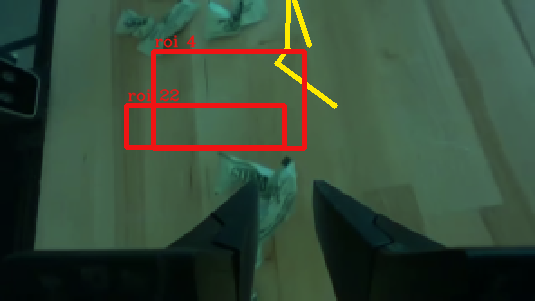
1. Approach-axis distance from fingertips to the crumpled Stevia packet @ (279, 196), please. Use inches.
1.8 inches
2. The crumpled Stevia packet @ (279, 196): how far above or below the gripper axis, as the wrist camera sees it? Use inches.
1.1 inches down
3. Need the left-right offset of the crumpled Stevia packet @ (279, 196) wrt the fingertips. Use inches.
0.1 inches to the left
